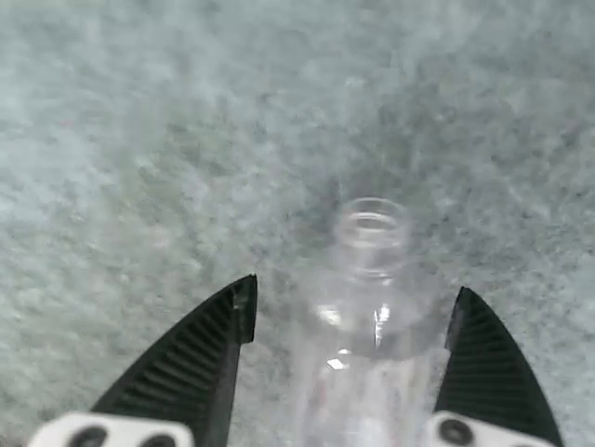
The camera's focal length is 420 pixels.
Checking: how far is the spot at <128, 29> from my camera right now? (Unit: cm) 11.9
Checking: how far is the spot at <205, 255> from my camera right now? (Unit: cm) 15.2
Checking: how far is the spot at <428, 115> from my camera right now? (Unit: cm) 12.1
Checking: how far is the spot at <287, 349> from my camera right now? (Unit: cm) 16.5
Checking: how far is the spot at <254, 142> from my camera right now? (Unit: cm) 13.0
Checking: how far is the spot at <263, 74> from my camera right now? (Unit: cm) 12.1
